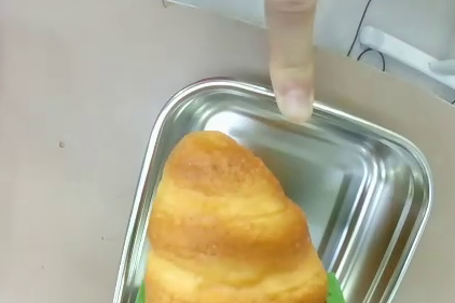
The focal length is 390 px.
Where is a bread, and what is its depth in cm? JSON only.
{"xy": [236, 278], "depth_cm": 10.0}
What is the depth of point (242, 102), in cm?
19.6
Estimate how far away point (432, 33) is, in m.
0.980
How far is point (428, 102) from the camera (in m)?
0.199
